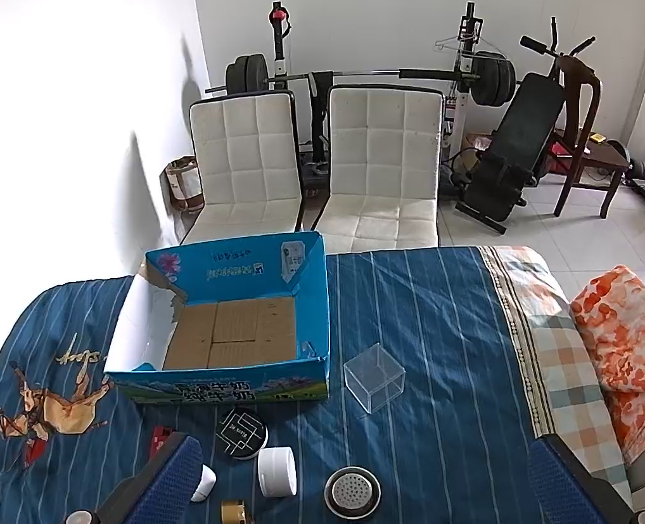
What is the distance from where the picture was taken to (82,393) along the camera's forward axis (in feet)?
1.95

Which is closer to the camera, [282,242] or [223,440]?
[223,440]

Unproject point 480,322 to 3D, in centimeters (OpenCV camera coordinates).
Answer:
(27.0, 9.9, 62.6)

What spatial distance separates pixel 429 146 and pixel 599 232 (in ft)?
4.61

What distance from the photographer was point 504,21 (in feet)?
6.04

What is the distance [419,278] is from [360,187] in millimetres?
802

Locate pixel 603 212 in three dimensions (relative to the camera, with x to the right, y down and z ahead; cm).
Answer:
(174.0, -38.6, 199.3)

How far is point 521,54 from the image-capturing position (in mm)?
1959

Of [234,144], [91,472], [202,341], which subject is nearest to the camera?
[91,472]

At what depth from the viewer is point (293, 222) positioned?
4.561ft

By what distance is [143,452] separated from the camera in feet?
1.70

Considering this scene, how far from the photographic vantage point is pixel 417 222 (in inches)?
52.43

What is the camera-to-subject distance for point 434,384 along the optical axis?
1.836 feet

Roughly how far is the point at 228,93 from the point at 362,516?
6.371 ft

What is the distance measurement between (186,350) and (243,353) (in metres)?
0.11

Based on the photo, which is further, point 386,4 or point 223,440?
point 386,4

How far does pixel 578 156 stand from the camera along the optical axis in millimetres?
1775

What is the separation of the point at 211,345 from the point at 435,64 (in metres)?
2.14

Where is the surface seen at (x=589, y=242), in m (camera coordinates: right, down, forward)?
(1.486, -0.164, 1.834)

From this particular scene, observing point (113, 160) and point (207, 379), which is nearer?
point (207, 379)

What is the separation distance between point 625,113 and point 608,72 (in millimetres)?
436

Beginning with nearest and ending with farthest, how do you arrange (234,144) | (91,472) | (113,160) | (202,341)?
(91,472)
(202,341)
(113,160)
(234,144)

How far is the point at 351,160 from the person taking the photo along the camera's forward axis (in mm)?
1402
